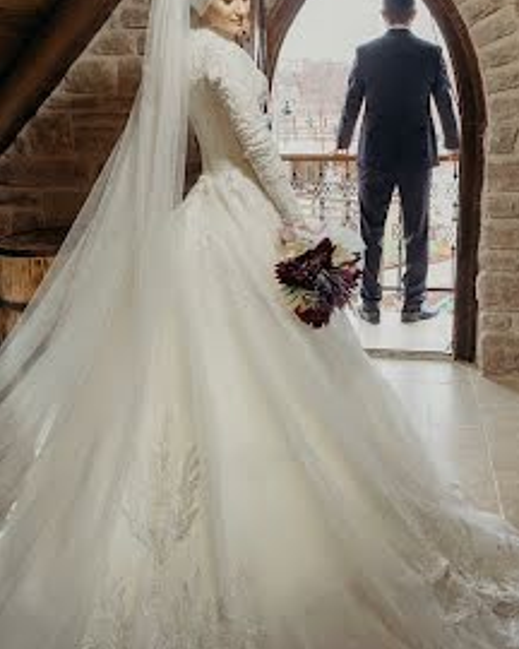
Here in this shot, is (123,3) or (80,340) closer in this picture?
(80,340)

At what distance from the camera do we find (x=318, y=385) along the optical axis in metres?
2.27

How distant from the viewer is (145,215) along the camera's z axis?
231cm

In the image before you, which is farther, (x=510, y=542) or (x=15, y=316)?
(x=15, y=316)

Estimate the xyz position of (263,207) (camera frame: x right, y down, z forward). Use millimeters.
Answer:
(13, -357, 2402)

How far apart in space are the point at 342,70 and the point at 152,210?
26.0ft

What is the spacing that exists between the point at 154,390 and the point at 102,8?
2.00 meters

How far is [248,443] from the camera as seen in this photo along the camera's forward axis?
2.19m

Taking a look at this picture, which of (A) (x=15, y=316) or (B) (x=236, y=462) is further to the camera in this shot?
(A) (x=15, y=316)

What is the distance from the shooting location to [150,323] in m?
2.22

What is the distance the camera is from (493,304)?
385 centimetres

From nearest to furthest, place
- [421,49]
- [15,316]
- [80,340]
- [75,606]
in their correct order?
[75,606] → [80,340] → [15,316] → [421,49]

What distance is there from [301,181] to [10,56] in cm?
419

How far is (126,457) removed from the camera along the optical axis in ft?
6.96

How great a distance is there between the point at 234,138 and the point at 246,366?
710 mm

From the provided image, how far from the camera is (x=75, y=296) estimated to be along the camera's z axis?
2425 mm

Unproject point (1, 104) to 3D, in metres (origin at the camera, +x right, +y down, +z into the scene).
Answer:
(-1.10, -0.95, 3.43)

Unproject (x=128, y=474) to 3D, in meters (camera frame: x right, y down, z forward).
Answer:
(-0.33, 0.38, 2.12)

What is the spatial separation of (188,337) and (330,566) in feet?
2.30

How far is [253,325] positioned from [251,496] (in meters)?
0.46

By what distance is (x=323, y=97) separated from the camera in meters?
9.59

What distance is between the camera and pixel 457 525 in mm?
2428

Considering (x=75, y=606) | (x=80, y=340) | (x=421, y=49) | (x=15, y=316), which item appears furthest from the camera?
(x=421, y=49)
